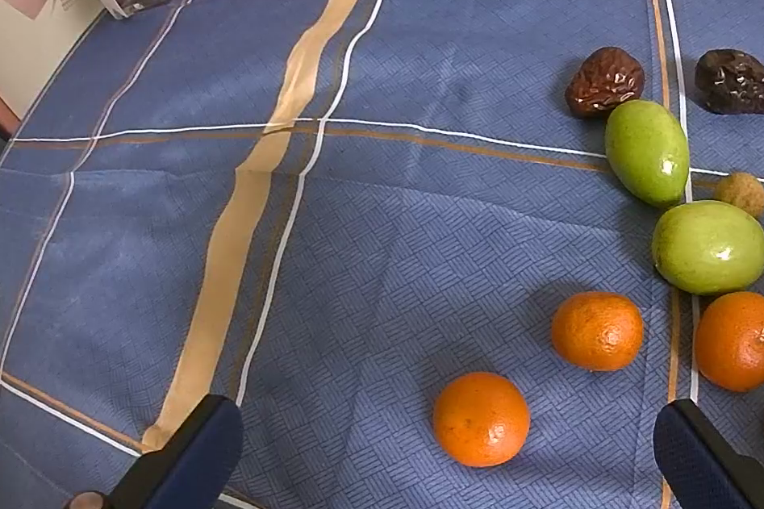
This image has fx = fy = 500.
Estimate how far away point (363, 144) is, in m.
0.262
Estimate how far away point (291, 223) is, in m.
0.248
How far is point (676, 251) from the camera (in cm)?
17.5
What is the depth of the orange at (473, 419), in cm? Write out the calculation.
Physical size ≈ 3.4 cm
Edges: (432, 419), (529, 419)
Apparent size = 529 − 432 = 97 px
Distance from the camera = focal length × physical size ÷ apparent size = 500 × 3.4 ÷ 97 = 17.5 cm
